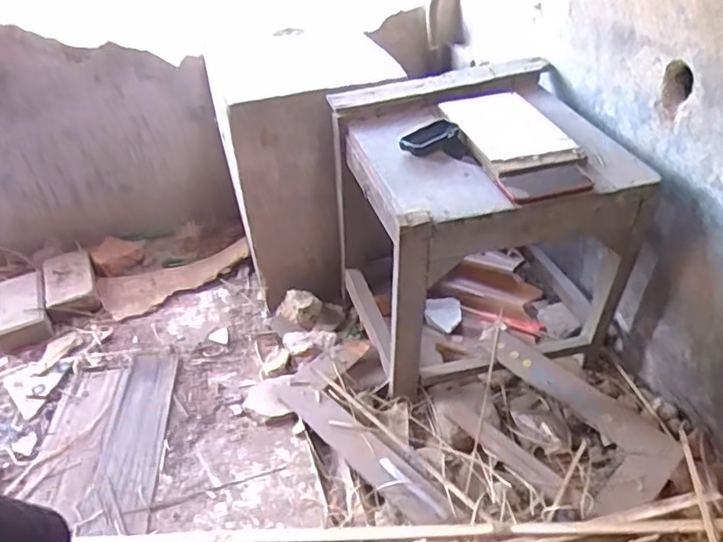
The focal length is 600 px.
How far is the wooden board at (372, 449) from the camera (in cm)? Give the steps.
Endpoints: (288, 385), (443, 524)
True span ≈ 35.2 cm
Span in the image = √((443 - 288)² + (524 - 385)²) = 208 px
Depth = focal length × true span / span in the image = 600 × 35.2 / 208 = 101.5 cm
